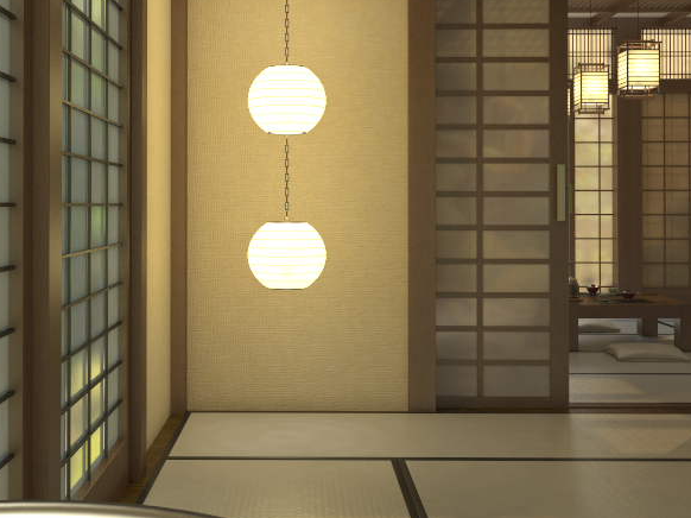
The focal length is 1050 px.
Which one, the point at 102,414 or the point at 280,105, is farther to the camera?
the point at 280,105

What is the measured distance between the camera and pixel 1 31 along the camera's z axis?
2.38m

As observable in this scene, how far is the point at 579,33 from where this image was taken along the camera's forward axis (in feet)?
35.7

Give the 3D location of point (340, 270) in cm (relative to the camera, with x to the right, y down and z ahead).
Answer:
(-3, 6, 555)

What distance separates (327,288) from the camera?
555 cm

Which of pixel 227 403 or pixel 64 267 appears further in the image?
pixel 227 403

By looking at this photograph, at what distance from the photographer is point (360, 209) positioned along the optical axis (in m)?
5.54

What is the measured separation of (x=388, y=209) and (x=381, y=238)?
0.51 ft

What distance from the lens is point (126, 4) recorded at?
13.0 feet

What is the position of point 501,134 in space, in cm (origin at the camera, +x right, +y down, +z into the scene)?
(84, -67, 568)

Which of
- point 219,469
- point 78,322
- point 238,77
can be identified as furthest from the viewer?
point 238,77

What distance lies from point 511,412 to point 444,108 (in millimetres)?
1631

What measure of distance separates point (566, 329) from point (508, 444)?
3.70ft

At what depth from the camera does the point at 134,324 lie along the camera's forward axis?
4113 mm

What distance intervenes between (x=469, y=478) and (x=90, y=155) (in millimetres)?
1961

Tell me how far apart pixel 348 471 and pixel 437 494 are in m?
0.46

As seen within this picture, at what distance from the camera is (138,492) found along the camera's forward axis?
13.1ft

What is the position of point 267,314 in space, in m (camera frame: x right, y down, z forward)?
(-0.41, 0.29, 5.55)

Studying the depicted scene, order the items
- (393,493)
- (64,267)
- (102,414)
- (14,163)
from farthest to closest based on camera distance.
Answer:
(393,493)
(102,414)
(64,267)
(14,163)

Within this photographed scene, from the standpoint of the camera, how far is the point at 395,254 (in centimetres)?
556

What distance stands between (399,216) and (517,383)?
43.5 inches

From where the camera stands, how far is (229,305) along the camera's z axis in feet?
18.2
